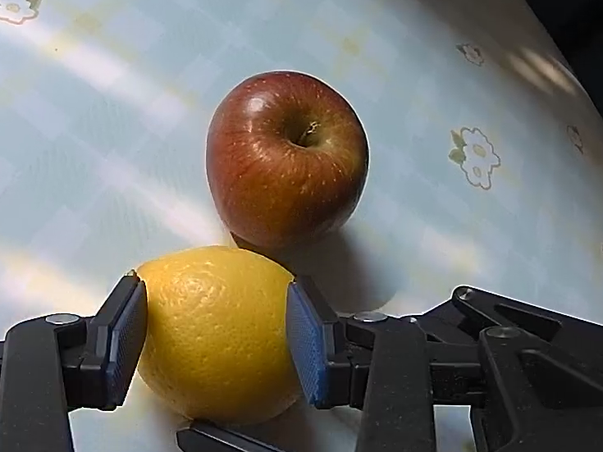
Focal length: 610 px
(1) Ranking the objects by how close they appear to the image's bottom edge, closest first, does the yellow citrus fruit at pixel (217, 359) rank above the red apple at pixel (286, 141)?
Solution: yes
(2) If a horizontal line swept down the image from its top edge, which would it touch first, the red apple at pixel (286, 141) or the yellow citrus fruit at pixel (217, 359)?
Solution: the red apple
